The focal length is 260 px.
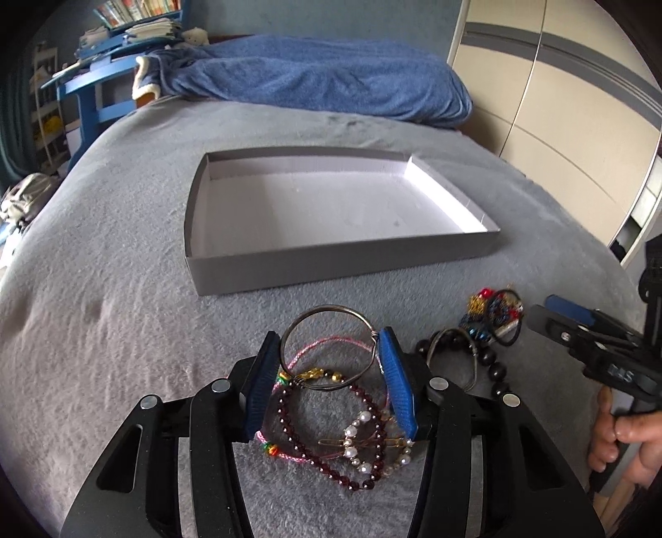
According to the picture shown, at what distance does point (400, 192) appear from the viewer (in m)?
0.31

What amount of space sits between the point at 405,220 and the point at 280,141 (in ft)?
0.92

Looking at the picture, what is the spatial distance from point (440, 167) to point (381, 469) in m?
0.53

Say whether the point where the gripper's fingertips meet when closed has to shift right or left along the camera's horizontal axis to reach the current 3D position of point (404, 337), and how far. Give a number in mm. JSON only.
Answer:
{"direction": "right", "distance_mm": 49}

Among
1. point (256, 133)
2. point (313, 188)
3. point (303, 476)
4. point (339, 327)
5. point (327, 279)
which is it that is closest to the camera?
point (303, 476)

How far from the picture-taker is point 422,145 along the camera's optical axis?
1.892 ft

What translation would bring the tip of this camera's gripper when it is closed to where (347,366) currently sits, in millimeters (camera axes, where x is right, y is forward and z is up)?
(10, 13, -19)

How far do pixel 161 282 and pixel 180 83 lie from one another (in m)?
0.88

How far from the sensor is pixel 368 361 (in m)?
0.15

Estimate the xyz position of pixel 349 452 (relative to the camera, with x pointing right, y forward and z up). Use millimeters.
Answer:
(9, 102, -87)

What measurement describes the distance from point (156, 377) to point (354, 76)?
3.563ft

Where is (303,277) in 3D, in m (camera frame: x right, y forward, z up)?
(-0.019, 0.174, -0.002)

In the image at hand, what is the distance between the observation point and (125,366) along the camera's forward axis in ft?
0.36

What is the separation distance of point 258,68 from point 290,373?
1.01 m

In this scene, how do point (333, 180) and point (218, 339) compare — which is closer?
point (218, 339)

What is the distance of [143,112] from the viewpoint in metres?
0.43

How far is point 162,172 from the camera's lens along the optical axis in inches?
10.76

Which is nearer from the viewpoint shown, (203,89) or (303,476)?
(303,476)

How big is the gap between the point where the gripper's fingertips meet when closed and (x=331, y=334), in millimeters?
26

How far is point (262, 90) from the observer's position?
70.6 cm

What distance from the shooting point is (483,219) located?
25.0cm

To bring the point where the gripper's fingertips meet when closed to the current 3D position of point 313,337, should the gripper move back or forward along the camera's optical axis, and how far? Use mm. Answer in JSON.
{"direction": "forward", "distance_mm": 22}

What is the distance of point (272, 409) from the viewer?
4.63 inches

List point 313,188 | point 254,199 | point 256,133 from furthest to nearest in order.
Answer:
1. point 256,133
2. point 313,188
3. point 254,199

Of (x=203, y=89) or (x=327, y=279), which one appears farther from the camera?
(x=203, y=89)

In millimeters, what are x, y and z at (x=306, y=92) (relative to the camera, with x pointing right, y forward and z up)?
(-88, 743, 651)

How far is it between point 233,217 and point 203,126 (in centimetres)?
39.1
